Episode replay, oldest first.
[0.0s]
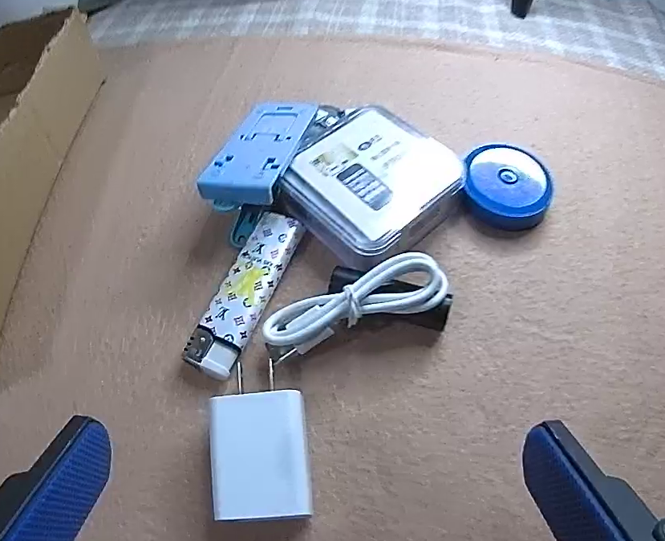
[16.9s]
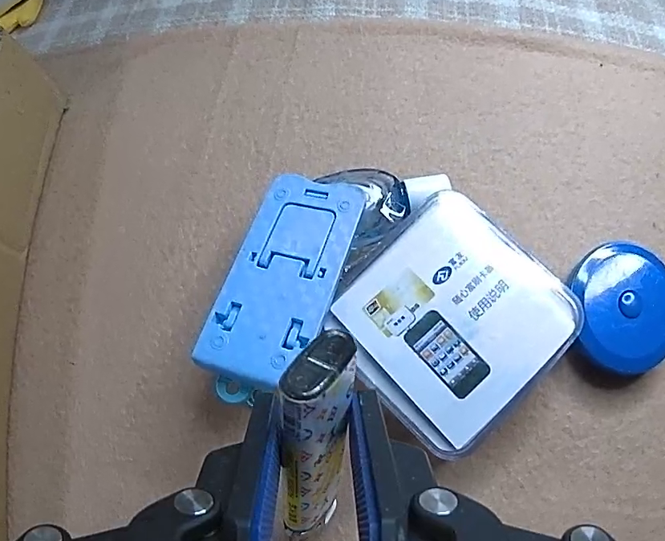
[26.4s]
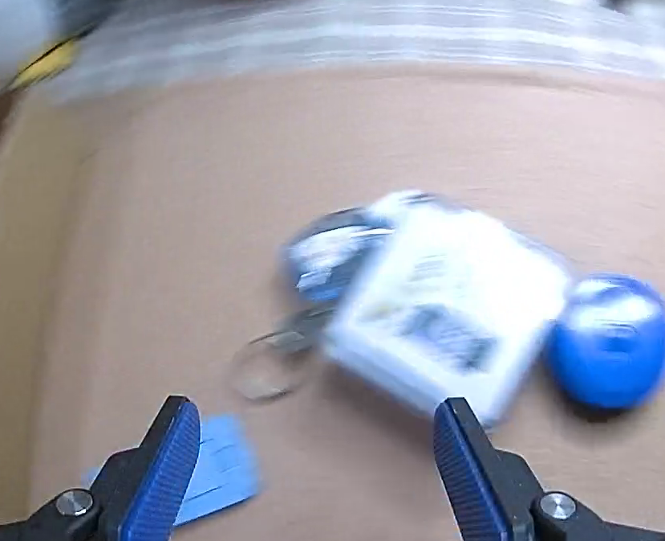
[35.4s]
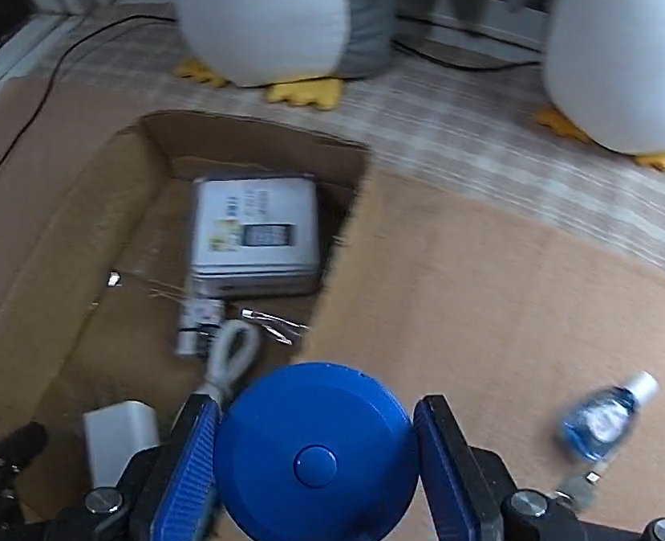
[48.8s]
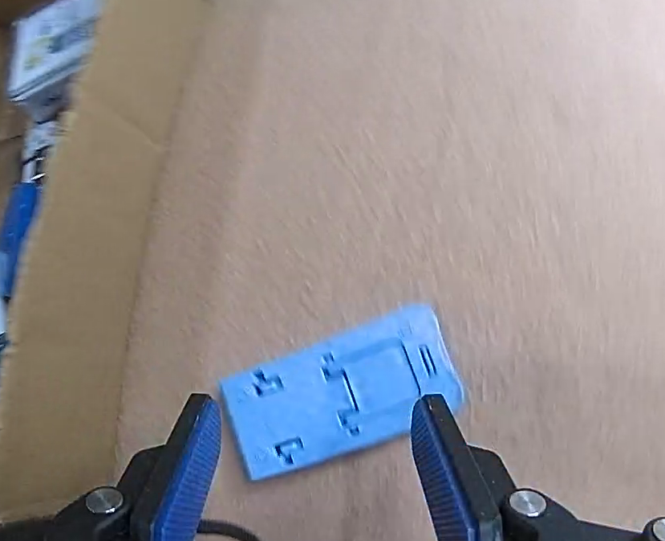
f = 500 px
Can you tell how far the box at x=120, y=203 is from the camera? 17.2 cm
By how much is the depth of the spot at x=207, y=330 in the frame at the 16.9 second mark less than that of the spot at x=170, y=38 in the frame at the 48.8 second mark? 3.5 cm
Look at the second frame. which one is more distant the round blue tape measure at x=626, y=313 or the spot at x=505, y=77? the spot at x=505, y=77
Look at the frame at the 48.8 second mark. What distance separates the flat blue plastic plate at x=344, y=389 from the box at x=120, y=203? 10.5 cm
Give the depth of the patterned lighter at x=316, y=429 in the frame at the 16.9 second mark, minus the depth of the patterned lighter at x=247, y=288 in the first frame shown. -10.8 cm
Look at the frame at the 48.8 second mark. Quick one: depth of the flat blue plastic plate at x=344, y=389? 15.7 cm
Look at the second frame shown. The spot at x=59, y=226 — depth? 21.6 cm
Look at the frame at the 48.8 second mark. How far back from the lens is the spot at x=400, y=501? 14.9 cm
